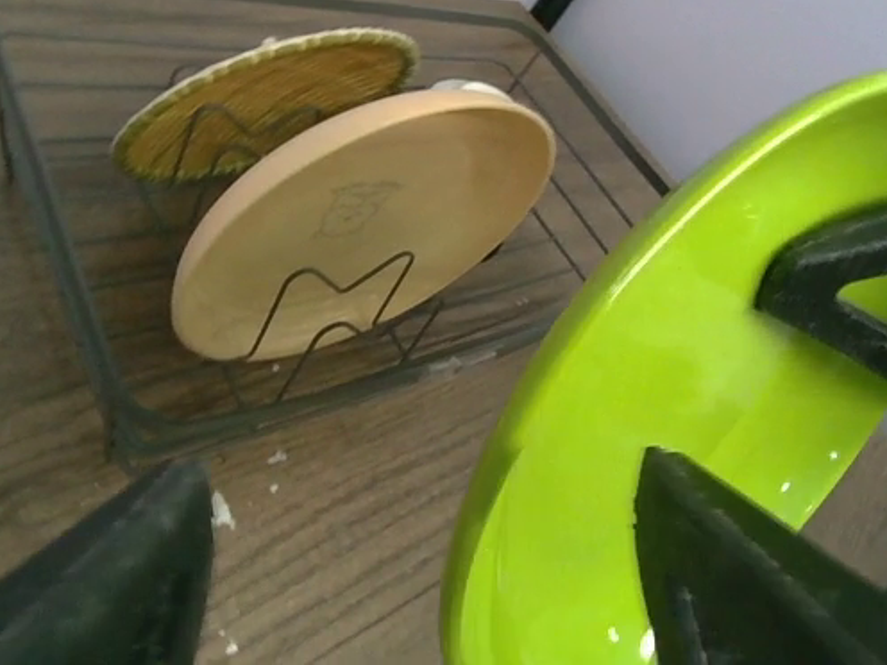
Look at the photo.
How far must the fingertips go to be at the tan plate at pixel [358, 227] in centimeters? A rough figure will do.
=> The gap from the gripper tips to the tan plate at pixel [358, 227] is around 27 centimeters.
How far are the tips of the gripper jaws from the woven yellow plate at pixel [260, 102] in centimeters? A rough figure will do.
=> Straight-line range from the fingertips to the woven yellow plate at pixel [260, 102]: 31 centimeters.
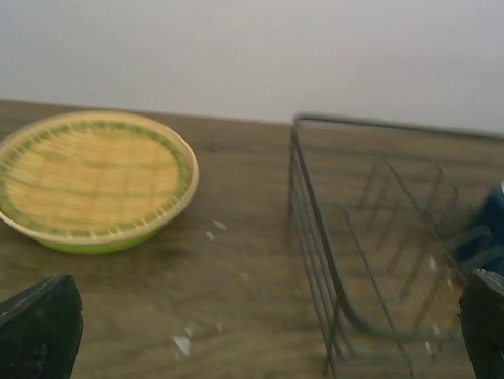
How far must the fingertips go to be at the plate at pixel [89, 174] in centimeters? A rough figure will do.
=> The gap from the gripper tips to the plate at pixel [89, 174] is around 38 centimeters.
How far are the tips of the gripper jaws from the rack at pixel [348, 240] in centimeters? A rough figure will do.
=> Straight-line range from the fingertips to the rack at pixel [348, 240]: 37 centimeters.
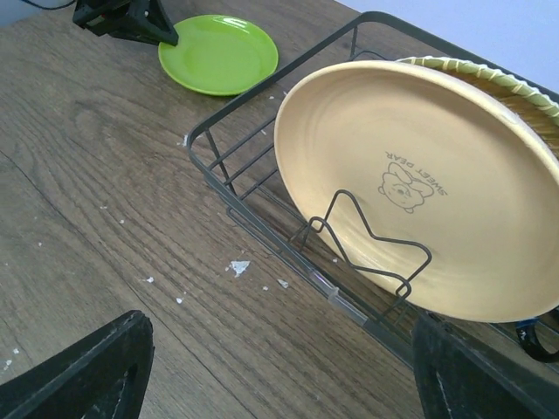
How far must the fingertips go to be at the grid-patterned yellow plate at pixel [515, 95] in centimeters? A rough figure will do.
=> The gap from the gripper tips to the grid-patterned yellow plate at pixel [515, 95] is around 21 centimeters.
